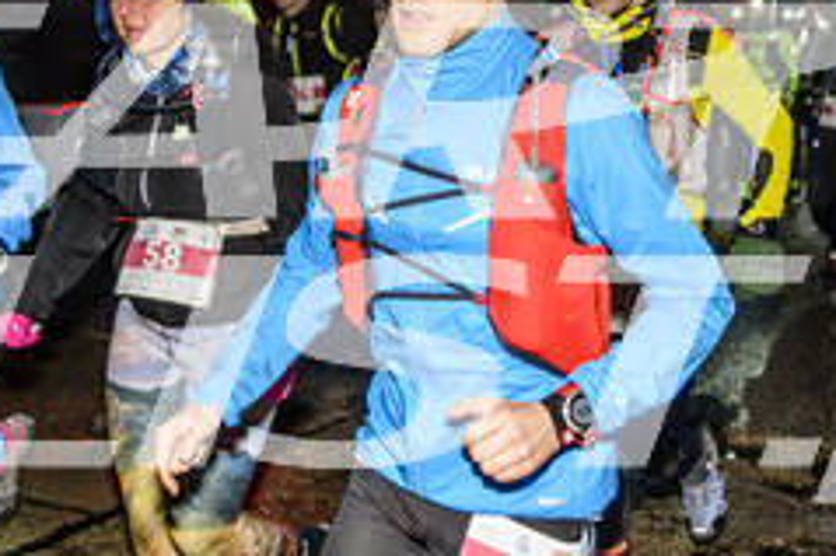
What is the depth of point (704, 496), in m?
3.967
